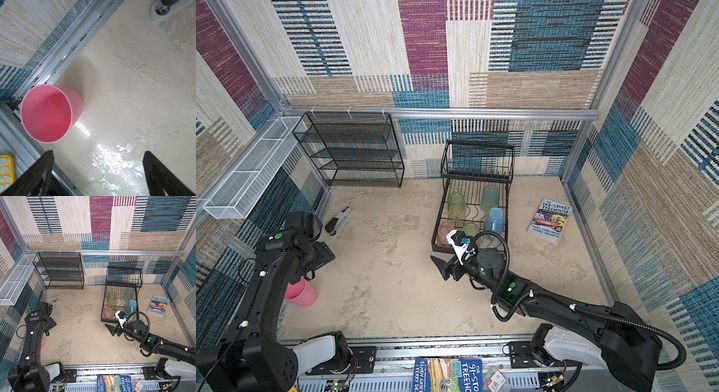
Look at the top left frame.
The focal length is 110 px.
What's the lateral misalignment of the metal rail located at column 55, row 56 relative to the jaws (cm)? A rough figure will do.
left: 12 cm

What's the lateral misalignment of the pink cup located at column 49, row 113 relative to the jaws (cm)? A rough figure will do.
left: 10 cm

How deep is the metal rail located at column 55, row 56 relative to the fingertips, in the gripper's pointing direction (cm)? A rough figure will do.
25 cm

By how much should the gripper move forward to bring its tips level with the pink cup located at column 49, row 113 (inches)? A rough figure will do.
4 in

